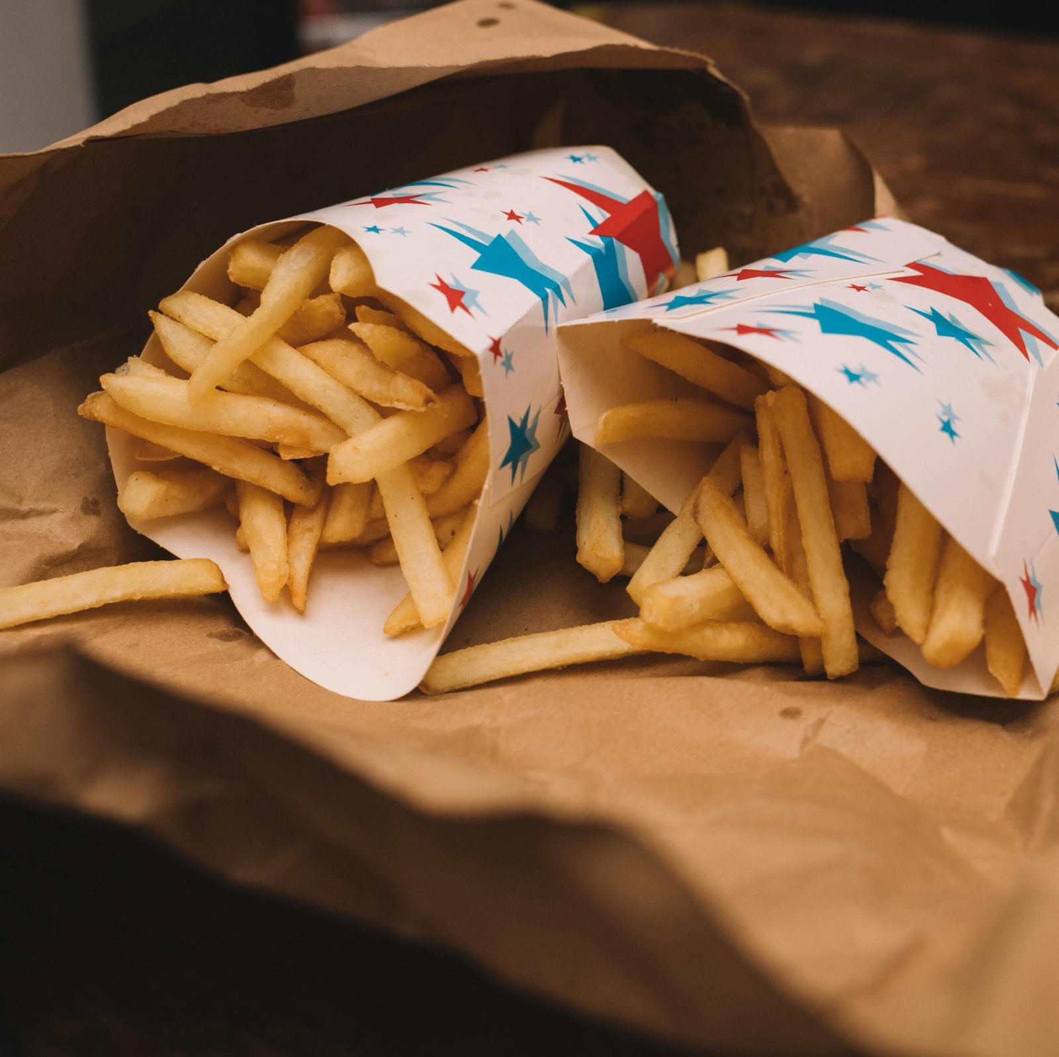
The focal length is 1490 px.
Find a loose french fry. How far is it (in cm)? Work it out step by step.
Pixel: (817, 531)
Opposite edges: (787, 386), (846, 672)
Span in pixels = sqrt((846 - 787)^2 + (672 - 386)^2) = 292 px
True span: about 6.5 cm
Depth = focal length * true span / span in pixels = 1490 * 6.5 / 292 = 33.2 cm
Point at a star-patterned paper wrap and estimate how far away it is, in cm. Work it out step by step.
Pixel: (488, 307)
Opposite edges: (280, 654), (594, 146)
Span in pixels = sqrt((594 - 280)^2 + (654 - 146)^2) = 597 px
True span: about 14.5 cm
Depth = focal length * true span / span in pixels = 1490 * 14.5 / 597 = 36.2 cm
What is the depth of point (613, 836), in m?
0.24
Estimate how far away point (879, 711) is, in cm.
33.2
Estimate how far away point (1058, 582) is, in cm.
33.4
